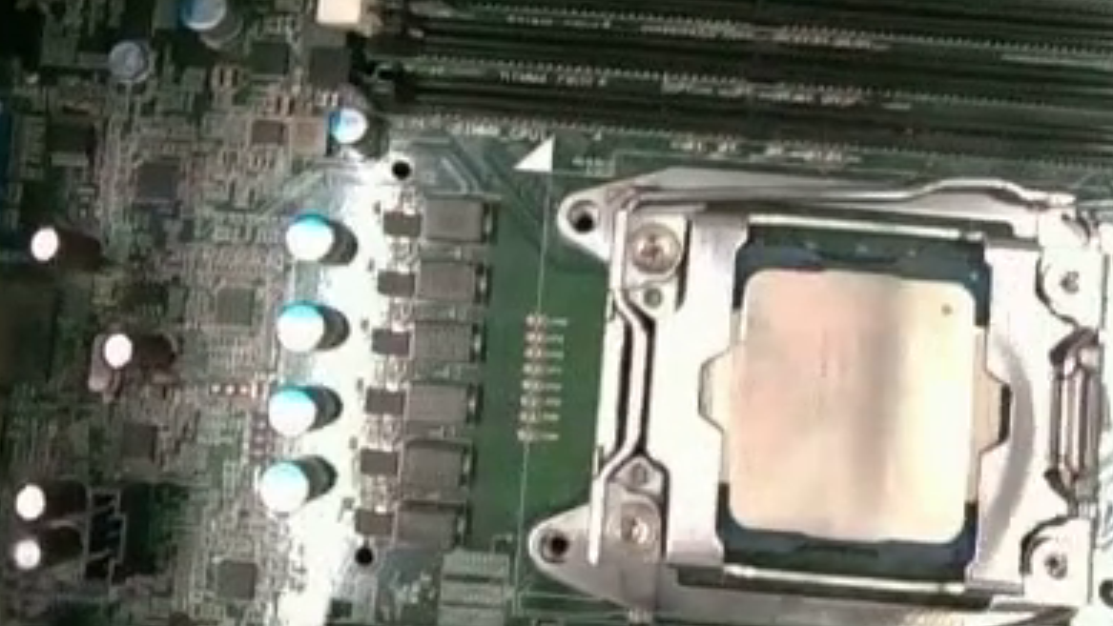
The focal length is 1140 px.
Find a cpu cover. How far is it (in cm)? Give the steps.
Pixel: (650, 387)
Edge pixels: (600, 391), (1103, 425)
Size in pixels = sqrt((1103 - 600)^2 + (425 - 391)^2) = 504 px
Physical size: about 8.3 cm
Distance from the camera = focal length * physical size / size in pixels = 1140 * 8.3 / 504 = 18.8 cm
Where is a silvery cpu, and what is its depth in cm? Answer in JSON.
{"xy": [854, 393], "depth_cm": 18.5}
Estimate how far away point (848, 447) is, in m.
0.18
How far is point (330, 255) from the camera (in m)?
0.19
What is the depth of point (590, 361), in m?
0.19
